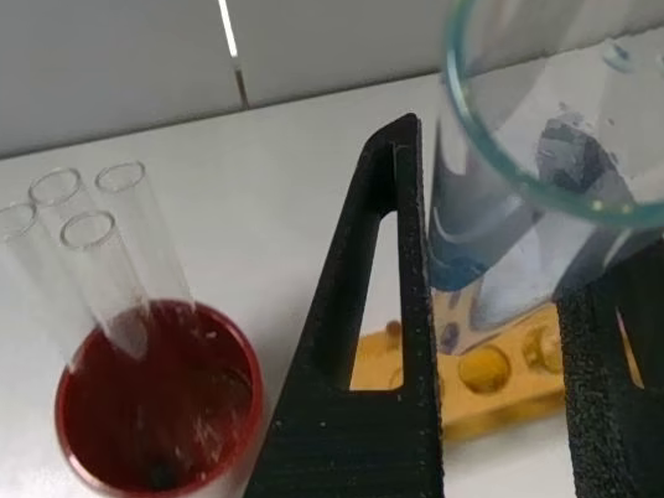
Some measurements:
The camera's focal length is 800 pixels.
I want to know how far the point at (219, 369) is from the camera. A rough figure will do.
About 15 inches

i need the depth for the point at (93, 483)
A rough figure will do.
About 13 inches

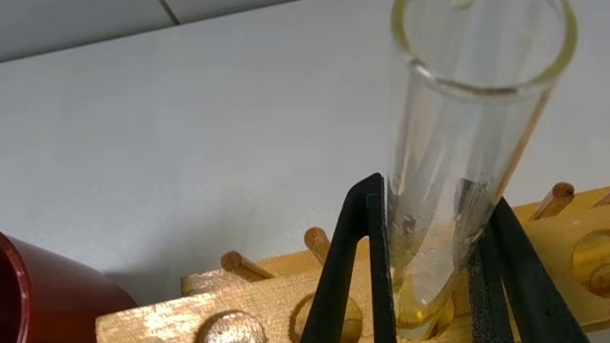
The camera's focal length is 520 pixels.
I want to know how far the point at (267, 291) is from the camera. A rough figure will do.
About 6 inches

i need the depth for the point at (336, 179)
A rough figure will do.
About 11 inches

